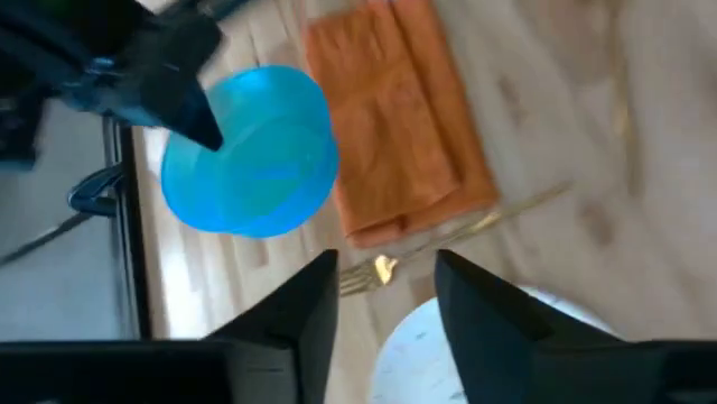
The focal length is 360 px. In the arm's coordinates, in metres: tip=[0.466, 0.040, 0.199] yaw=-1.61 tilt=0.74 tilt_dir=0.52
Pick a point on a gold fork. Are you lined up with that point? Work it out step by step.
Gold fork: at (370, 275)
Where the gripper would land if it went straight down: (486, 288)
Error right in the picture: about -0.097 m
Error up in the picture: about 0.012 m
Picture right, in the arm's axes = (cos(yaw), sin(yaw)) = (cos(-1.61), sin(-1.61)) = (-0.039, -0.999)
Picture up, in the arm's axes = (-sin(yaw), cos(yaw)) = (0.999, -0.039)
Move = error right * picture right + error up * picture up = -0.097 * (-0.039, -0.999) + 0.012 * (0.999, -0.039) = (0.016, 0.096) m
New position = tip + move = (0.466, 0.040) + (0.016, 0.096) = (0.482, 0.136) m
Distance to move = sqrt(0.016^2 + 0.096^2) = 0.097 m
Lined up (within 0.02 m)? 0.097 >= 0.02, so no
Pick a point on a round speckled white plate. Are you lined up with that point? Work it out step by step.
Round speckled white plate: at (417, 379)
Where the gripper would land if it went straight down: (486, 288)
Error right in the picture: about -0.055 m
Error up in the picture: about -0.068 m
Picture right, in the arm's axes = (cos(yaw), sin(yaw)) = (cos(-1.61), sin(-1.61)) = (-0.039, -0.999)
Picture up, in the arm's axes = (-sin(yaw), cos(yaw)) = (0.999, -0.039)
Move = error right * picture right + error up * picture up = -0.055 * (-0.039, -0.999) + (-0.068) * (0.999, -0.039) = (-0.066, 0.058) m
New position = tip + move = (0.466, 0.040) + (-0.066, 0.058) = (0.400, 0.098) m
Distance to move = sqrt((-0.066)^2 + 0.058^2) = 0.088 m
Lined up (within 0.02 m)? 0.088 >= 0.02, so no
